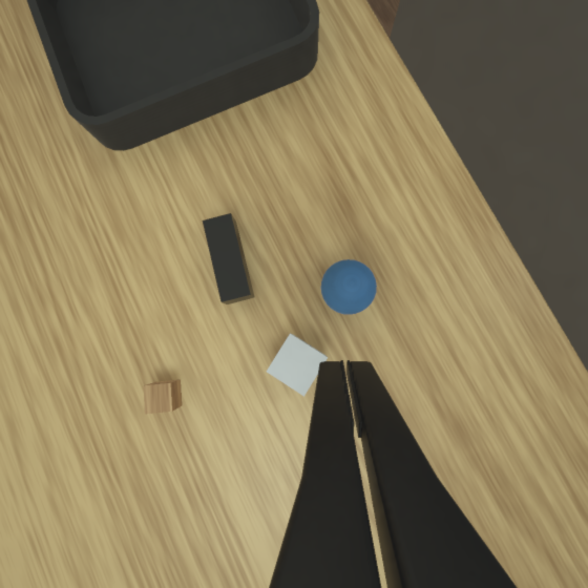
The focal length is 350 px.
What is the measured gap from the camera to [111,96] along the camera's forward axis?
0.297 m

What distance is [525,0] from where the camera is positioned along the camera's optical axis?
0.505m

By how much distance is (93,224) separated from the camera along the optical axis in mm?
288

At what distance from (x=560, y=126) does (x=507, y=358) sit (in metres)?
0.488

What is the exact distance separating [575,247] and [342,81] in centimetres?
57.2

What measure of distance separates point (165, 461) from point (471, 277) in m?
0.272

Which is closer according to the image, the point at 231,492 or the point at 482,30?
the point at 231,492

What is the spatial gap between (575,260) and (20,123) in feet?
2.695

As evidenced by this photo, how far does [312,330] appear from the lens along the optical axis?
272 millimetres

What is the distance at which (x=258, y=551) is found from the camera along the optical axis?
0.255m

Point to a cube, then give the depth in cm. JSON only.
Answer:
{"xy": [296, 364], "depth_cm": 23.9}

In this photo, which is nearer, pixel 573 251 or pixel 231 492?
pixel 231 492

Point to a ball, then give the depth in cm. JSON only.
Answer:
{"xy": [349, 287], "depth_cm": 23.4}

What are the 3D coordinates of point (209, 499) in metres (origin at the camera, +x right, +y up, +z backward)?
(-0.063, -0.152, -0.260)

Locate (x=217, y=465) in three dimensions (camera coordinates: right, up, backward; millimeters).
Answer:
(-57, -128, -263)

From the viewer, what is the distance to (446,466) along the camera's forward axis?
257 millimetres

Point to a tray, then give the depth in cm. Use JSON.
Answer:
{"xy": [168, 53], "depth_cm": 30.0}

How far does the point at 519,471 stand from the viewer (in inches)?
10.01

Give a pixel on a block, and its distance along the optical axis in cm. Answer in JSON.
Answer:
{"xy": [228, 259], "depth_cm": 26.0}

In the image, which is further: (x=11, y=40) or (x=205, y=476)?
(x=11, y=40)

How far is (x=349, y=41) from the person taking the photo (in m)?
0.298
